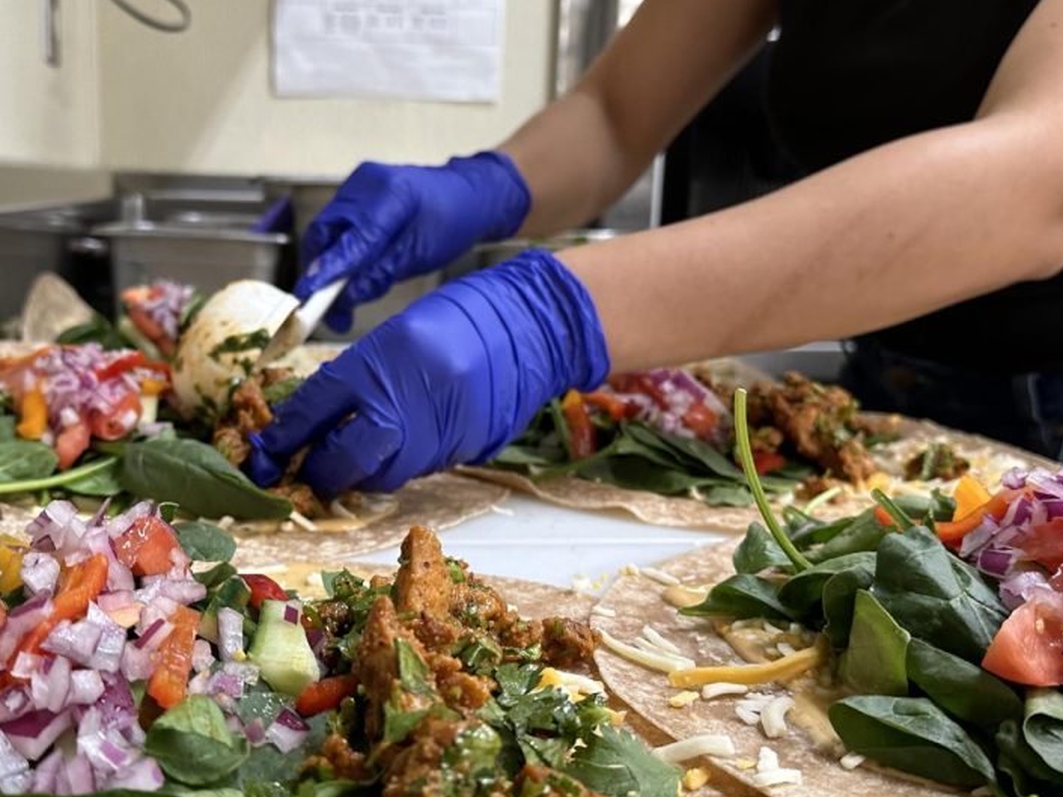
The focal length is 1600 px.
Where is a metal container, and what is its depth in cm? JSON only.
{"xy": [184, 253], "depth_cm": 111.6}
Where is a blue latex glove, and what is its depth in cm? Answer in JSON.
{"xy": [440, 380], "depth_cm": 66.8}
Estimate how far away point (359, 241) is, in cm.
88.5
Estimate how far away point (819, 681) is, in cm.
52.5
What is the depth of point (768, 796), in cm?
45.9
